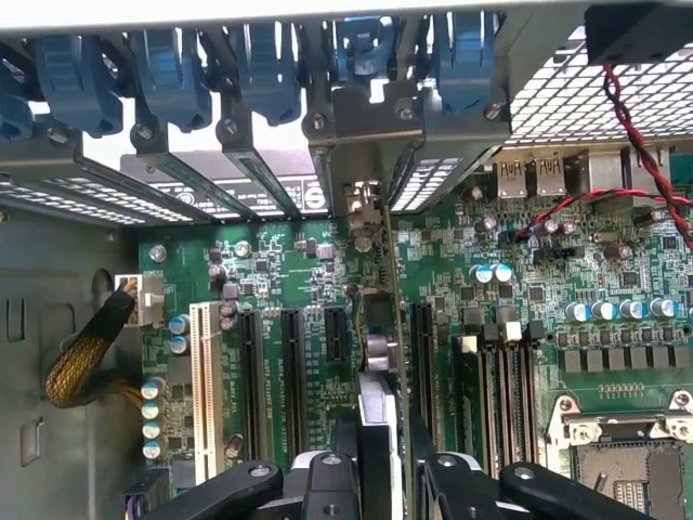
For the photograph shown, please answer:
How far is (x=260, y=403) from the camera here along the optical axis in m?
0.204

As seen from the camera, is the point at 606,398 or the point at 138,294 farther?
the point at 606,398

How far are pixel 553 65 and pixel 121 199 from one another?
0.139 metres

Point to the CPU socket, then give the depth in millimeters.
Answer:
(617,456), 201 millimeters

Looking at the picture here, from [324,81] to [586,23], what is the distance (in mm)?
54

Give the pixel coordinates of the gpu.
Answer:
(381, 326)

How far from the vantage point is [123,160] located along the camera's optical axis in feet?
0.364

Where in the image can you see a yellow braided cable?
(81, 359)

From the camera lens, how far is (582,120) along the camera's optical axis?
5.90 inches

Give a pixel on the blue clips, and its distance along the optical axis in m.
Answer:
(174, 76), 0.086 m

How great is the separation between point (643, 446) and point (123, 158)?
0.812 ft

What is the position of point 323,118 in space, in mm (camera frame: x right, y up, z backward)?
(-5, 34, -98)

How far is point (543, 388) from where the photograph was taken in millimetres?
204

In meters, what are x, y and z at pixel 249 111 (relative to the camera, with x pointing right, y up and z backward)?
(-0.022, 0.036, -0.099)

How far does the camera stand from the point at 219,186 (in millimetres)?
140

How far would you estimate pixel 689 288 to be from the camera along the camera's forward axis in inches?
8.07

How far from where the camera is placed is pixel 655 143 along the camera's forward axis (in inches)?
6.93

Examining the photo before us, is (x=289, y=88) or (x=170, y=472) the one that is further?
(x=170, y=472)

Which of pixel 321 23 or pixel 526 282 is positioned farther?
pixel 526 282

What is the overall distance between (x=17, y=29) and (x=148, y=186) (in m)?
0.078

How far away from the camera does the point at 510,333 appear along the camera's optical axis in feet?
0.614
